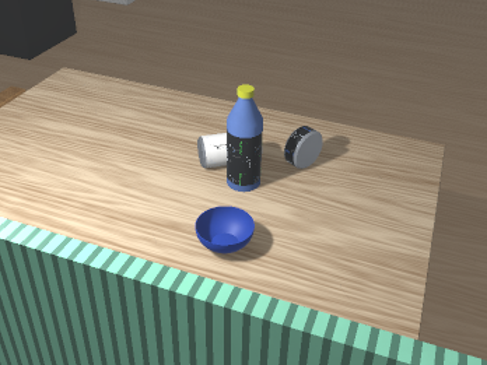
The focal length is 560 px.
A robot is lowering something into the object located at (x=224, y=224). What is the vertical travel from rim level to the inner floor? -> 4.0 centimetres
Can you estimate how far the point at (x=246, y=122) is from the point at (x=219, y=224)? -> 18.8 centimetres
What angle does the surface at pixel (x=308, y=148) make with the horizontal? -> 89°
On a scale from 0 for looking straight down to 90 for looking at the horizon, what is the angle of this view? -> 53°
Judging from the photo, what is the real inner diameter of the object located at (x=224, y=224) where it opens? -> 9.7 centimetres
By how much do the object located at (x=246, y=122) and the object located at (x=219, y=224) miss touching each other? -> 9.9 centimetres
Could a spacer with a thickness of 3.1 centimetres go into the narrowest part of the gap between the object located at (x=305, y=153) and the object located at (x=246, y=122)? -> yes
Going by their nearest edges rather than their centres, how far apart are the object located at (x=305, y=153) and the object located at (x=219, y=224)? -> 19.3 centimetres
